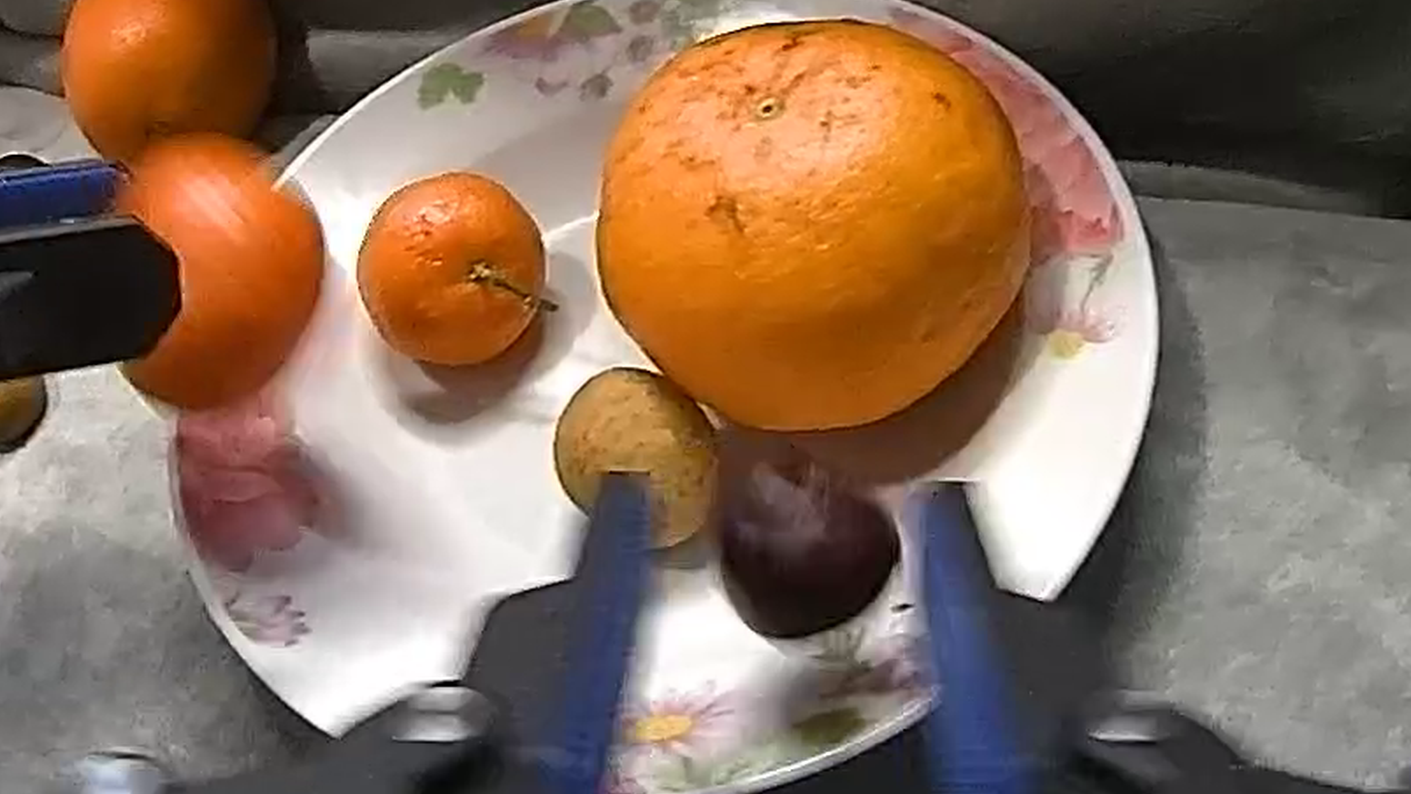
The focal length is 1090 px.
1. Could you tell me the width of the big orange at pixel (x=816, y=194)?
67mm
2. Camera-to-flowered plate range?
183mm
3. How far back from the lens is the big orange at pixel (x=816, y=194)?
153mm
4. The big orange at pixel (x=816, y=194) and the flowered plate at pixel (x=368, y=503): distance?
101mm
